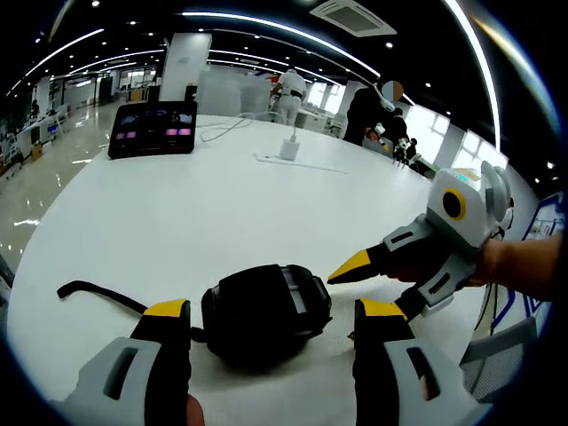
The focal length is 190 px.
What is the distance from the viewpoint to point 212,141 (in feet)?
1.63

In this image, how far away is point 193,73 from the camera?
2.78 meters

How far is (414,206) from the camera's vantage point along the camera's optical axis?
1.774 ft

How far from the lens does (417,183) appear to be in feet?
3.06

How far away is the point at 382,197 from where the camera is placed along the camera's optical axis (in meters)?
0.50

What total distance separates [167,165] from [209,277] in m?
0.28

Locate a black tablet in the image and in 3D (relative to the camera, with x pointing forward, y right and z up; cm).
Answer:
(151, 129), at (33.7, -30.7, 20.8)

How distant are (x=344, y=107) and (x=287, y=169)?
614.3 cm

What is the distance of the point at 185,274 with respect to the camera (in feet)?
0.56

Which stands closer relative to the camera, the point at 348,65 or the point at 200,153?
the point at 200,153

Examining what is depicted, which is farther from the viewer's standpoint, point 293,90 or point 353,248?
point 293,90

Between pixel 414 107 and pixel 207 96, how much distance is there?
6.13 metres

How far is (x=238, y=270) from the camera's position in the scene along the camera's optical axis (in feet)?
0.64

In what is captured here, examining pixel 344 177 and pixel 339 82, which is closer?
pixel 344 177

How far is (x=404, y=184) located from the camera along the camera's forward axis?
0.76 m

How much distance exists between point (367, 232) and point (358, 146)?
3.543ft

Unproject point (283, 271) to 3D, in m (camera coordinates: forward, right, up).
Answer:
(0.106, 0.002, -0.032)

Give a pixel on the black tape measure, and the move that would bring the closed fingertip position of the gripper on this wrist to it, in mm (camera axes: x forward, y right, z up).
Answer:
(267, 311), offset (-27, -10, 9)

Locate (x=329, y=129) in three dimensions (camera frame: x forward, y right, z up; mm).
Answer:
(4799, 1427, 2470)
